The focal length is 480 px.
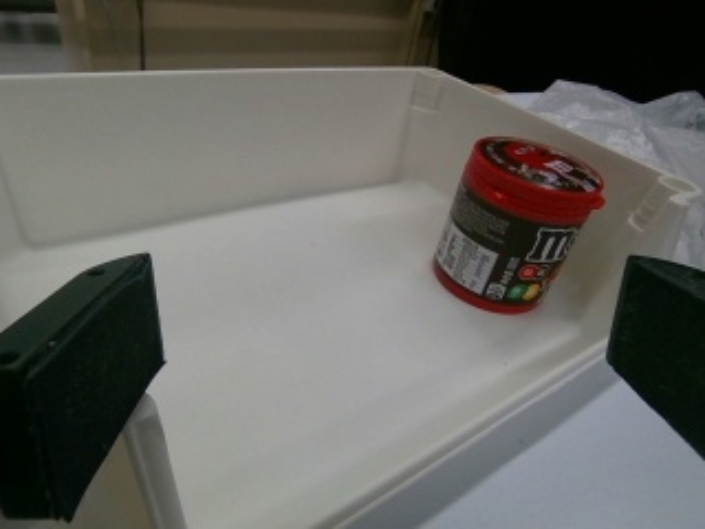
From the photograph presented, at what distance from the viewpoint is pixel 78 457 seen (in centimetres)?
6.3

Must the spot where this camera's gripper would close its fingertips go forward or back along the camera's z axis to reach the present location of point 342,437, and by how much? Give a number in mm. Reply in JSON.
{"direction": "forward", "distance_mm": 67}

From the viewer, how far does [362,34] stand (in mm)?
1601

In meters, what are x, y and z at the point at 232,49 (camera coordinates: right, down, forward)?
(-0.369, -0.660, 1.442)

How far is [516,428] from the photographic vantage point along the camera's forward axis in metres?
0.19

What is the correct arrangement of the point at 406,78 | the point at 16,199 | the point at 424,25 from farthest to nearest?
the point at 424,25, the point at 406,78, the point at 16,199

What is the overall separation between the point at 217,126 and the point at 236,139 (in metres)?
0.01

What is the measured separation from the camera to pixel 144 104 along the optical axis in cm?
23.3

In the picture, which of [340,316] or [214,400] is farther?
[340,316]

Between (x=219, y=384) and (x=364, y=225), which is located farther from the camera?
(x=364, y=225)

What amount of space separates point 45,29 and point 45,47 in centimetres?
39.0

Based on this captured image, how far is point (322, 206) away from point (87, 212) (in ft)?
0.46

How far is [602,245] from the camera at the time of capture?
0.26 metres

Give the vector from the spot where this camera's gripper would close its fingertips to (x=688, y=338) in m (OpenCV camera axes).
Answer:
(0.049, 0.006, -0.033)

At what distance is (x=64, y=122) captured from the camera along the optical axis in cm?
21.5

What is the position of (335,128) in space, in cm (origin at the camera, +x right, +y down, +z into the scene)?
(-1.1, -8.8, 30.9)

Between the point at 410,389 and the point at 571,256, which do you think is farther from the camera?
the point at 571,256

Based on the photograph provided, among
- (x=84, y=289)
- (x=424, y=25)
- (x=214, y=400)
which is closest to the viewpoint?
(x=84, y=289)

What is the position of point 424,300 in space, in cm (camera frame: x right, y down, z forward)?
(3.7, 1.9, 25.3)

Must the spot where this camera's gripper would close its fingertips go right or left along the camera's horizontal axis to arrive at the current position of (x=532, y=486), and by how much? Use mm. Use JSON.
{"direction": "right", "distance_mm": 61}

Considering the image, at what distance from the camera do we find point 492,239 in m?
0.23

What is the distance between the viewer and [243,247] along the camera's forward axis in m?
0.27

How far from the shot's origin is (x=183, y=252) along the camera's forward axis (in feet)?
0.82

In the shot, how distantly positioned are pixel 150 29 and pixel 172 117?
1.30m

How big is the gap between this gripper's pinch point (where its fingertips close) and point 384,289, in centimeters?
14.4

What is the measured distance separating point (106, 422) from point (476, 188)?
0.647ft

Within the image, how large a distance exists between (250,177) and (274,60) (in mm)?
1385
